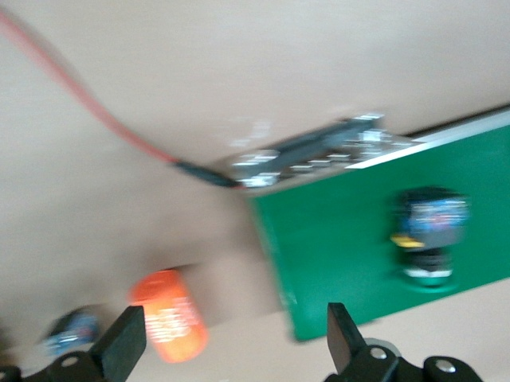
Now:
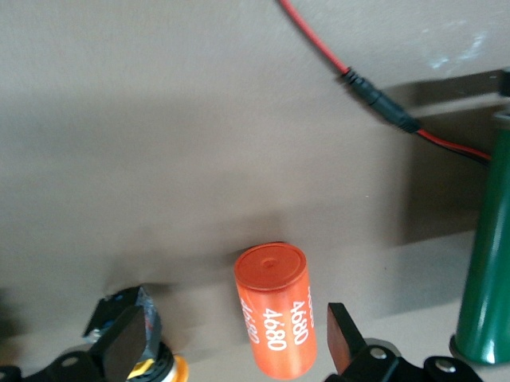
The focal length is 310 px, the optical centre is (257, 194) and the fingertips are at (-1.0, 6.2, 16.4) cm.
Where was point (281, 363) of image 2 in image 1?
[173, 350]
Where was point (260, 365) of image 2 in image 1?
[159, 354]
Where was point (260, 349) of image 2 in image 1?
[155, 343]
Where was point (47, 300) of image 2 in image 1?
[24, 323]
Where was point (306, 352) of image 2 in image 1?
[193, 341]
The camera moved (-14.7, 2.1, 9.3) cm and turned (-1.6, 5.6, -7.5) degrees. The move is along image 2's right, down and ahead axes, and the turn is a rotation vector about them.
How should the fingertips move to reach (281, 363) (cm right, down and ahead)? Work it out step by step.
Match in image 1: (173, 350)
Lens distortion: small
With the camera's turn undone = (173, 350) rotated by (1.6, -5.6, 7.5) degrees = (121, 330)
Shift in x = 121 - 281 = -160 px
Pixels from centre = 121 - 257 = -136 px
Depth = (focal length * move right - pixels from centre * move ahead) / shift = (310 * (-14.7) - (-136) * 9.3) / (-160) = (-4557 - (-1264.8)) / (-160) = -3292.2 / (-160) = 20.6 cm
Right of the camera = (x - centre x) * depth / focal length = (281 - 257) * 20.6 / 310 = 1.6 cm
Down from the camera = (y - centre y) * depth / focal length = (363 - 194) * 20.6 / 310 = 11.2 cm
Offset = (right, down, depth) - fingertips = (1.6, 11.2, 20.6) - (-1.0, 6.2, 16.4) = (2.6, 5.0, 4.2) cm
Between the fingers? no
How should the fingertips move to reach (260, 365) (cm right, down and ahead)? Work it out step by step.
Match in image 1: (159, 354)
Lens distortion: small
With the camera's turn undone = (159, 354) rotated by (1.6, -5.6, 7.5) degrees = (106, 333)
Shift in x = 106 - 260 = -154 px
Pixels from centre = 106 - 257 = -151 px
Depth = (focal length * move right - pixels from centre * move ahead) / shift = (310 * (-14.7) - (-151) * 9.3) / (-154) = (-4557 - (-1404.3)) / (-154) = -3152.7 / (-154) = 20.5 cm
Right of the camera ~ 0.2 cm
Down from the camera ~ 11.5 cm
Offset = (right, down, depth) - fingertips = (0.2, 11.5, 20.5) - (-1.0, 6.2, 16.4) = (1.2, 5.3, 4.1) cm
Between the fingers? no
